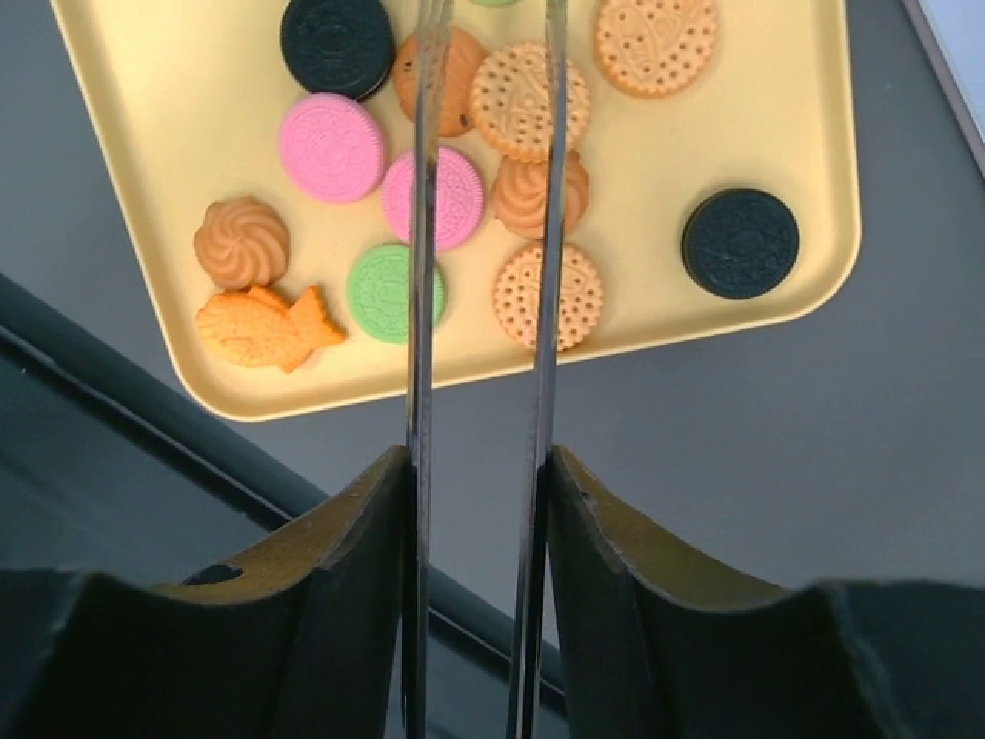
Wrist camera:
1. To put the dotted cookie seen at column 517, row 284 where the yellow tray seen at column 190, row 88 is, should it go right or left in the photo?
left
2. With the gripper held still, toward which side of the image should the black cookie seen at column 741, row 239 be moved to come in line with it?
left
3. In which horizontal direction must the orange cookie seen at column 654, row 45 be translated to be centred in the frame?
left
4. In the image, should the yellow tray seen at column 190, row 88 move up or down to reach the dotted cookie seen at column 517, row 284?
down
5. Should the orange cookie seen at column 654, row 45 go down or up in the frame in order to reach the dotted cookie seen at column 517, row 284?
down
